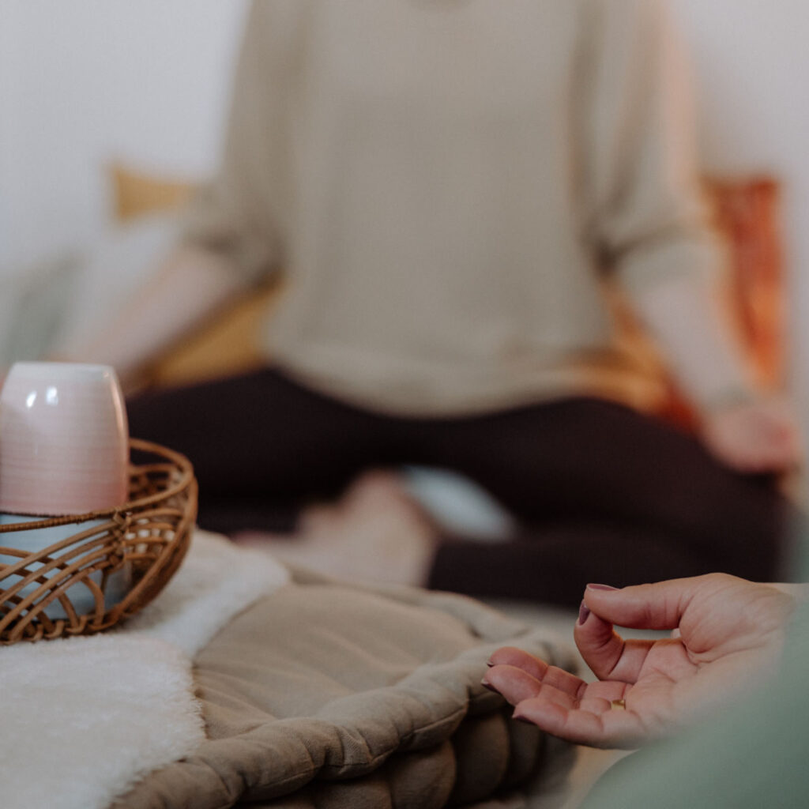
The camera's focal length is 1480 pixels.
Query: Tell me if the spot at (592, 517) is nearer to the camera than 0.7 meters. Reply YES or NO.
Result: NO.
Query: Please tell me the depth of the dark brown leggings @ (517, 457) as seen from the camera. Report lengths in meters. Leave out the unit.
Result: 1.67
Query: Is the spot at (268, 453) nearer the camera than the spot at (752, 139), or is it the reverse?
Result: spot at (268, 453)
Query: What distance separates the spot at (221, 221) from the camera, in meters? Leave out the unit.
Result: 1.90
Query: Compute the norm of the vector from the spot at (221, 221) to the dark brown leggings @ (517, 457). Report lengths in meters. Leave out the unit.
Result: 0.52
Query: How far apart, point to point, are the spot at (268, 453) and the spot at (592, 517), in meters? Leave out the unit.
Result: 0.38
